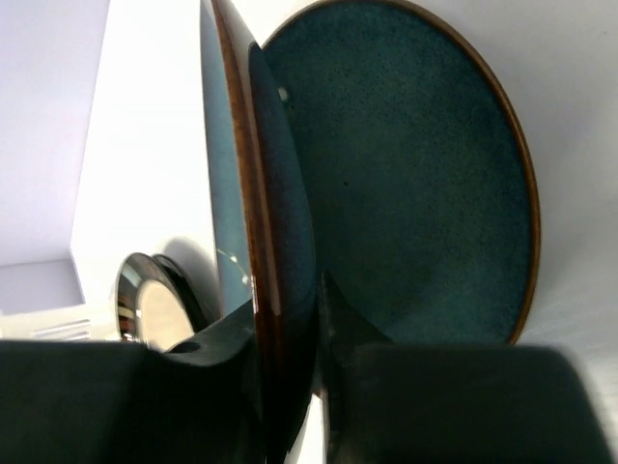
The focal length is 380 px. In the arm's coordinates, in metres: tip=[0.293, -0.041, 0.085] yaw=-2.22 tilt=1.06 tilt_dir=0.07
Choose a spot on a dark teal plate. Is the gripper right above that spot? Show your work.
Dark teal plate: pixel (417, 166)
Spot straight below the gripper: (399, 255)
Offset right in the picture ≈ 0.011 m
Offset up in the picture ≈ 0.043 m
Picture right, in the arm's axes = (cos(yaw), sin(yaw)) = (cos(-2.22), sin(-2.22)) = (-0.605, -0.797)
Picture up, in the arm's axes = (-sin(yaw), cos(yaw)) = (0.797, -0.605)
Move = offset right * picture right + offset up * picture up = 0.011 * (-0.605, -0.797) + 0.043 * (0.797, -0.605) = (0.028, -0.035) m
New position = tip + move = (0.293, -0.041) + (0.028, -0.035) = (0.321, -0.076) m
Length of the move = sqrt(0.028^2 + (-0.035)^2) = 0.045 m
Lined up (within 0.02 m)? 0.045 >= 0.02, so no
